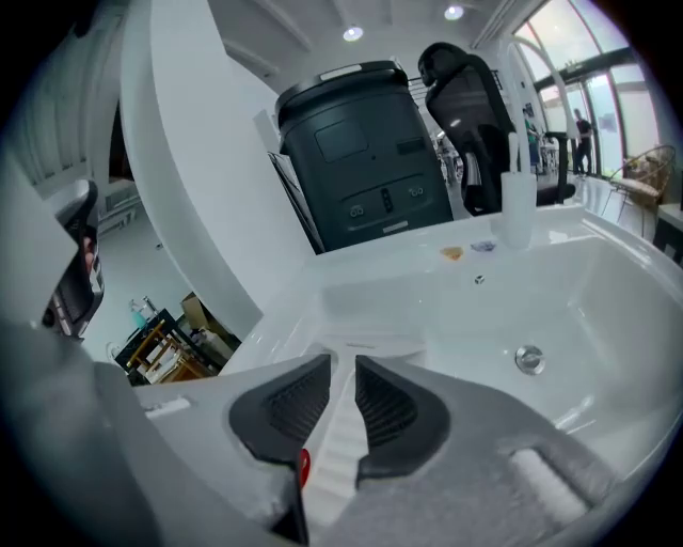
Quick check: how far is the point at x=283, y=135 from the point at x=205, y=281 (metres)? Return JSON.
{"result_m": 0.574}
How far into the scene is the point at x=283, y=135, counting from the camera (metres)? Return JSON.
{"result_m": 0.470}
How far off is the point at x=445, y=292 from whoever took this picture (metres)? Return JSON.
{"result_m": 0.206}
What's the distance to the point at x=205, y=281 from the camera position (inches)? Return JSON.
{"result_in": 10.5}
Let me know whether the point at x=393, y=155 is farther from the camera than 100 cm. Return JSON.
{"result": false}
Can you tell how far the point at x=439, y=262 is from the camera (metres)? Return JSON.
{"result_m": 0.240}
